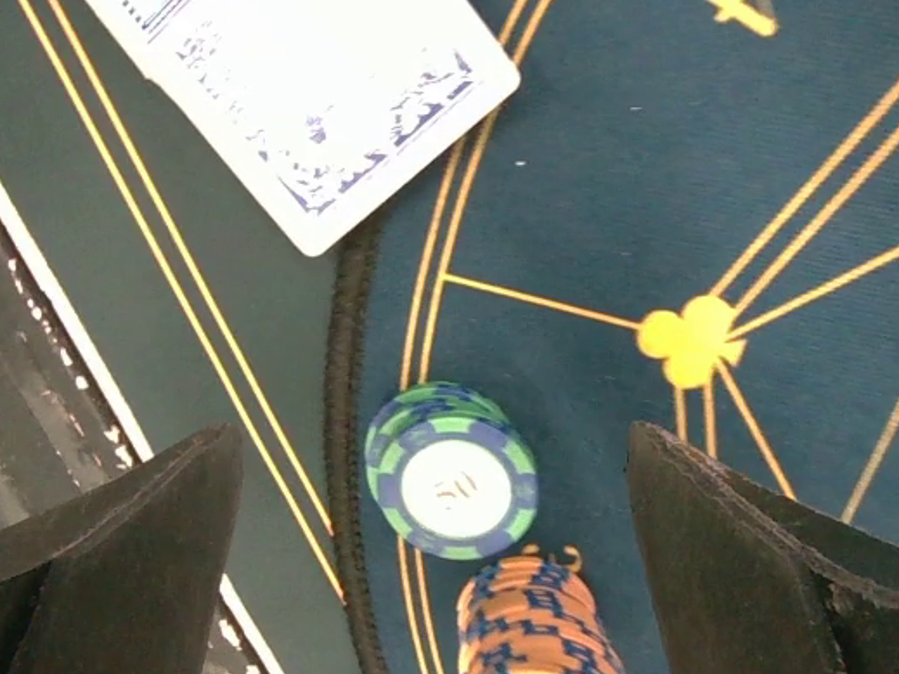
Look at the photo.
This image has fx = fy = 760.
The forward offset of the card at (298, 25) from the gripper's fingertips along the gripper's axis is 7.8 centimeters.
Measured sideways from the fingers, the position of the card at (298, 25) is 2.8 centimeters left.
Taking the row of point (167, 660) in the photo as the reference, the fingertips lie above it.
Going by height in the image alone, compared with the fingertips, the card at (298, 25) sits higher.
